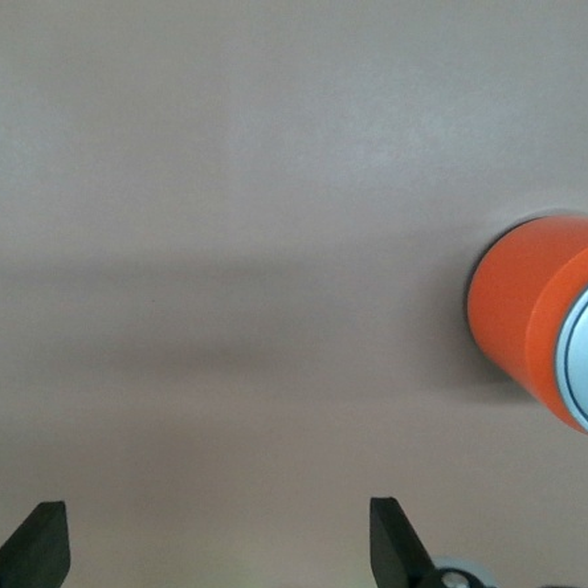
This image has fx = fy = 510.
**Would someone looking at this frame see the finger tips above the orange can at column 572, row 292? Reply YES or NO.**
NO.

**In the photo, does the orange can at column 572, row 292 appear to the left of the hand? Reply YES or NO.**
NO.

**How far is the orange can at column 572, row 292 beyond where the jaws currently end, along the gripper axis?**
224 mm ahead.

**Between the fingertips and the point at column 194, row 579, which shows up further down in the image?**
In the image, the point at column 194, row 579 appears further down.

